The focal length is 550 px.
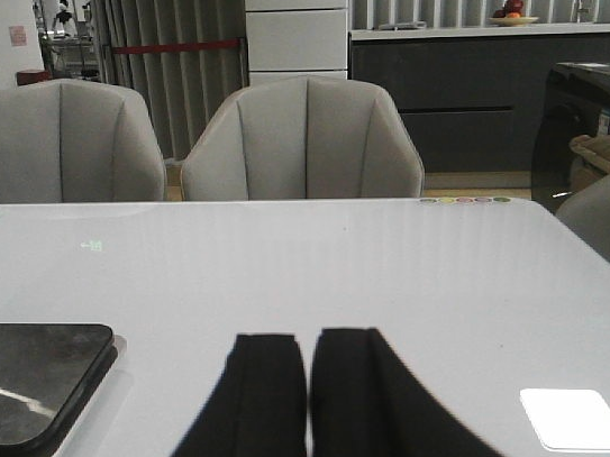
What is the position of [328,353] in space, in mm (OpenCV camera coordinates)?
(4, 23, 102)

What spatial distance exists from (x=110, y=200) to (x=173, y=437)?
2.828 ft

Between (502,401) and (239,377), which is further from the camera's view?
(502,401)

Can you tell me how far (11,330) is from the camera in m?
0.458

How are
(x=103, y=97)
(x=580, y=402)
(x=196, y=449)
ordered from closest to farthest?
(x=196, y=449)
(x=580, y=402)
(x=103, y=97)

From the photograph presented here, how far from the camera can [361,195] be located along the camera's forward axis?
1.132m

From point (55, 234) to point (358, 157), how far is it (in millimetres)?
601

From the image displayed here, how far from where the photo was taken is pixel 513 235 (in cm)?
72.8

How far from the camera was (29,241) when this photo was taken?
75.0 cm

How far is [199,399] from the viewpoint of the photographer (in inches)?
16.86

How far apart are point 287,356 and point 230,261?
0.580 meters

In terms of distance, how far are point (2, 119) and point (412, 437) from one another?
128.7 cm

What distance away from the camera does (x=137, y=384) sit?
0.446m

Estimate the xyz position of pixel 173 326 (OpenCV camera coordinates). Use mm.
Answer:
(-126, 94, 531)

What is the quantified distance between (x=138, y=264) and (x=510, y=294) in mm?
424

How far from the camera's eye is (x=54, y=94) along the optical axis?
1.193m

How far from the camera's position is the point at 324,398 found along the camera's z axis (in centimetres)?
8.9

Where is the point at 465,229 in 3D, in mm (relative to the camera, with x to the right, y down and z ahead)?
(215, 1, 748)

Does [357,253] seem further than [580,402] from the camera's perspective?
Yes

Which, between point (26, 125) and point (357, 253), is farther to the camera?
point (26, 125)

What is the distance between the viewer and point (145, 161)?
3.586ft

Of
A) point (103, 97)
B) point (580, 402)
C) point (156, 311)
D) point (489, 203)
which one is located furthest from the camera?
point (103, 97)

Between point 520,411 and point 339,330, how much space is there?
35.6 cm
